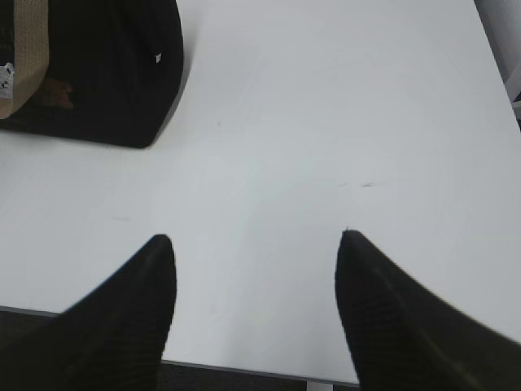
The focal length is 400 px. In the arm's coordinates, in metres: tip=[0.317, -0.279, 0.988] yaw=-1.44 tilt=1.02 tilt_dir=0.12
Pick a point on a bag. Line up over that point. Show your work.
Bag: at (98, 68)
Spot straight below the gripper: (247, 377)
Error right in the picture ~ -0.133 m
Error up in the picture ~ 0.237 m
Picture right, in the arm's axes = (cos(yaw), sin(yaw)) = (cos(-1.44), sin(-1.44)) = (0.130, -0.991)
Picture up, in the arm's axes = (-sin(yaw), cos(yaw)) = (0.991, 0.130)
Move = error right * picture right + error up * picture up = -0.133 * (0.130, -0.991) + 0.237 * (0.991, 0.130) = (0.218, 0.163) m
New position = tip + move = (0.317, -0.279) + (0.218, 0.163) = (0.535, -0.116) m
Length of the move = sqrt(0.218**2 + 0.163**2) = 0.272 m
Lined up before the move (within 0.02 m)? 0.272 >= 0.02, so no
